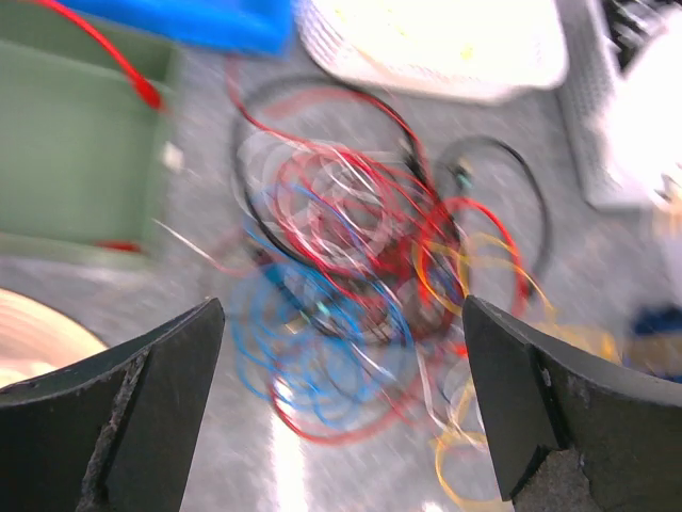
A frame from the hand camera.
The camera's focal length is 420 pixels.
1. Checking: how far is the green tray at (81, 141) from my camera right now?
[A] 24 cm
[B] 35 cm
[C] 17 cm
B
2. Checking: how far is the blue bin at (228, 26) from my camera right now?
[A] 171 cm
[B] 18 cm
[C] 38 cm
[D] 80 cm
C
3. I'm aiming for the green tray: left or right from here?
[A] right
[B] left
B
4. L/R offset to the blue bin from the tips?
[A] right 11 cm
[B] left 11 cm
B
